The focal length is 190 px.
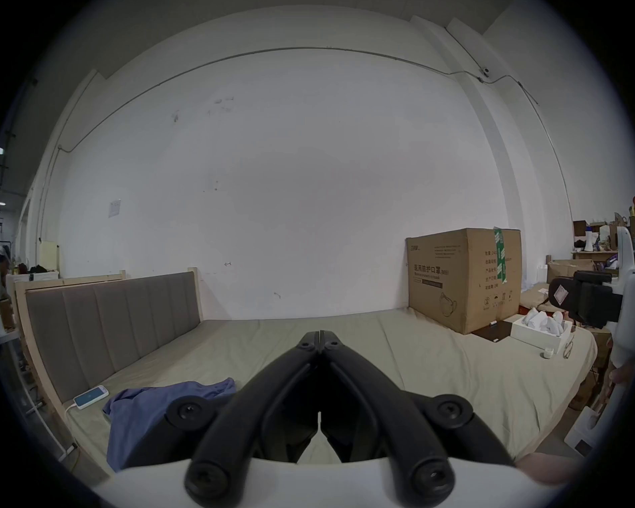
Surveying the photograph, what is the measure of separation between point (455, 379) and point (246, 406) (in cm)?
65.5

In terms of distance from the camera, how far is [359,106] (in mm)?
1273

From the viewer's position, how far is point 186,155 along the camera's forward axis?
1.20 metres

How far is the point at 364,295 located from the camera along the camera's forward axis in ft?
4.13

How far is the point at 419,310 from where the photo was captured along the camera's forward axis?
43.84 inches

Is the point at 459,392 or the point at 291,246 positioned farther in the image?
the point at 291,246

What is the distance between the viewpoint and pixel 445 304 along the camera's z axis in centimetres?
84.0

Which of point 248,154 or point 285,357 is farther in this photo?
point 248,154

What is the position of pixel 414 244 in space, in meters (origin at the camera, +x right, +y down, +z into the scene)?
(0.650, -0.066, 1.168)

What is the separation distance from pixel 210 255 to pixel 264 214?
0.48 metres

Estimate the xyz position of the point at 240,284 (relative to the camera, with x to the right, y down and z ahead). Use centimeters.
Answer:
(-52.5, 21.0, 121.4)

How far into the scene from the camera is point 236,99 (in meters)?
1.22

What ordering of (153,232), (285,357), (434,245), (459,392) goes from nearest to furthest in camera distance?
(285,357) < (459,392) < (434,245) < (153,232)

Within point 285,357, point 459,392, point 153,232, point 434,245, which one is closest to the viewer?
point 285,357

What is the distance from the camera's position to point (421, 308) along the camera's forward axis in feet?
3.57

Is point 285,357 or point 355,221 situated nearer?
point 285,357

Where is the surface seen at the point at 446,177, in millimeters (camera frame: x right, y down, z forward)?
(1091, -648, 1289)

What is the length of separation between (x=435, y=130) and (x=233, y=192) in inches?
71.84

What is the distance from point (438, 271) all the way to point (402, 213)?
537 millimetres

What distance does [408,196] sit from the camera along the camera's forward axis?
4.188 ft

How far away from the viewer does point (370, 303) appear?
1.26m

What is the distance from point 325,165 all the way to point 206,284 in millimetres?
1196

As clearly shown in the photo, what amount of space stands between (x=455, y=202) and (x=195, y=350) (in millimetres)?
2026
